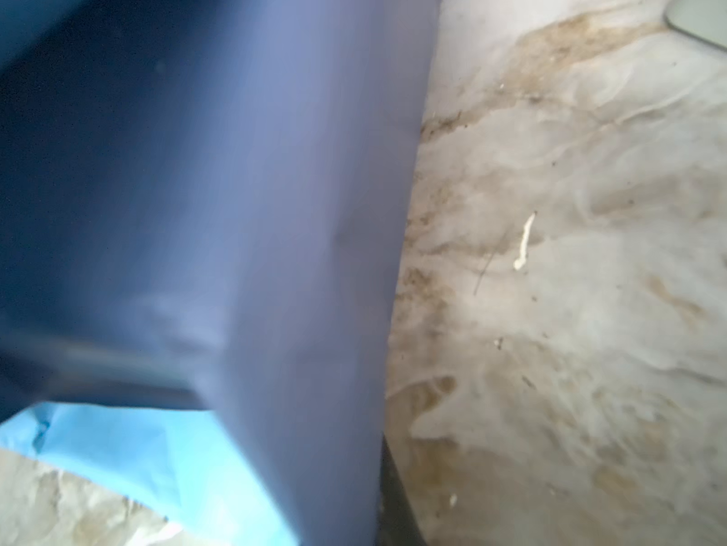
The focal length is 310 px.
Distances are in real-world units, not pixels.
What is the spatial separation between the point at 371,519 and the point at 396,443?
34mm

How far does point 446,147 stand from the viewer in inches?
4.59

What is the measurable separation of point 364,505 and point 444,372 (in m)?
0.045

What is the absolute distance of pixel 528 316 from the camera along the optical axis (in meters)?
0.096

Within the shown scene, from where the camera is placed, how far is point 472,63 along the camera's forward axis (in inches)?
4.80

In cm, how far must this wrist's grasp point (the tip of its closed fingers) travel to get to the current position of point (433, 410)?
2.5

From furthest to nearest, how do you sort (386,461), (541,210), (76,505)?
(76,505), (541,210), (386,461)

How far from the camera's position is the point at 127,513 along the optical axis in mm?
119

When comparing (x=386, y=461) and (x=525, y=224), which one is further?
(x=525, y=224)

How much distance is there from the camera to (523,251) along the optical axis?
0.101 m

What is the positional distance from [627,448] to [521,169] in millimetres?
83

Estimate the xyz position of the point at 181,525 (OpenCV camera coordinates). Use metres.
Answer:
(-0.065, 0.085, 0.110)

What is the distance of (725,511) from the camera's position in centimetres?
7.5

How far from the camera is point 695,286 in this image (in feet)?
0.284

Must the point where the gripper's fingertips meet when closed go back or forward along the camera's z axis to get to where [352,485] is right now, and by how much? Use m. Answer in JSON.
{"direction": "back", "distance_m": 0.023}

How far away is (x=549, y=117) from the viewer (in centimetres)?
10.9

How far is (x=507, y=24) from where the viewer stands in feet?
0.399

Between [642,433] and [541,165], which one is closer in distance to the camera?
[642,433]

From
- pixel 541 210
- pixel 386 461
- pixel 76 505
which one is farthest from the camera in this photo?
pixel 76 505

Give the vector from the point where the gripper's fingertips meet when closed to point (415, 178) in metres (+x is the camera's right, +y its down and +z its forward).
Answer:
(0.021, -0.084, 0.022)

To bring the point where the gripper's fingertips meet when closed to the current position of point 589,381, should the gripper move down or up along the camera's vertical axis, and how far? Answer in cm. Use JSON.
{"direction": "up", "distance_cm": 2.1}

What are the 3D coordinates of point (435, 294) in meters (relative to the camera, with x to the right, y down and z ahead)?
(0.025, 0.007, 0.105)

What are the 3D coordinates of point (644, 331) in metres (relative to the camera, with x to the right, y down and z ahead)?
(0.080, 0.015, 0.087)

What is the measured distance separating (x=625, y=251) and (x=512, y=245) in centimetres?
3.1

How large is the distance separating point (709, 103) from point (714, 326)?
66 mm

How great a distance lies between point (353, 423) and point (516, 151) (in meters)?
0.102

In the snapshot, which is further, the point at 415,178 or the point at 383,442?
the point at 415,178
